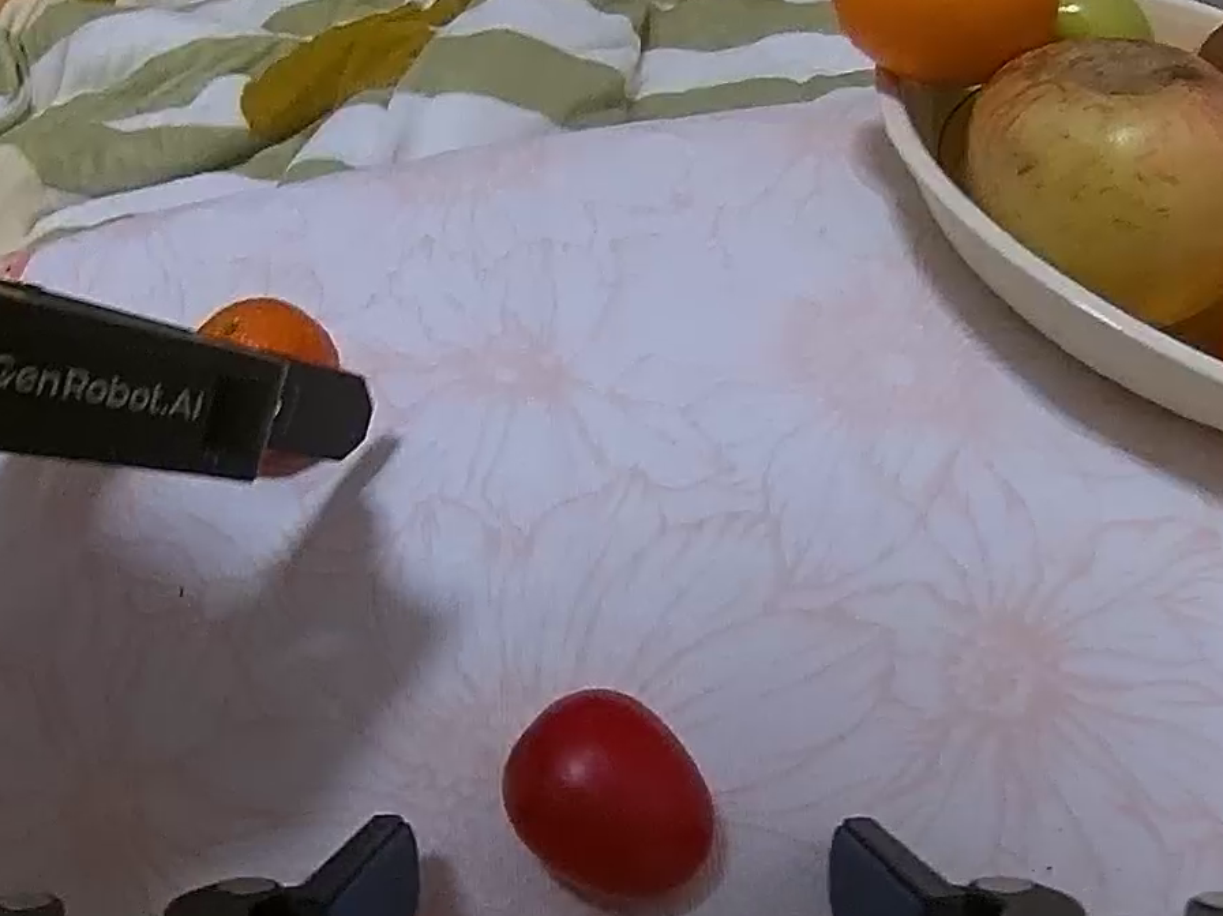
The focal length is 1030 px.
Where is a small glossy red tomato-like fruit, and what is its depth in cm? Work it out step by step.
Position in the image: (607, 795)
Opposite edges: (535, 719), (691, 890)
Span in the image = sqrt((691 - 535)^2 + (890 - 719)^2) = 231 px
Physical span ≈ 3.7 cm
Distance = focal length * physical span / span in the image = 1030 * 3.7 / 231 = 16.5 cm
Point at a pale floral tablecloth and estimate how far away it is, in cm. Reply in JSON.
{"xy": [877, 604], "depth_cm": 19.1}
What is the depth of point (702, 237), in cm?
24.9
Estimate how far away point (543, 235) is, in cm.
25.4
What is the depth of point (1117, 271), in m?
0.185
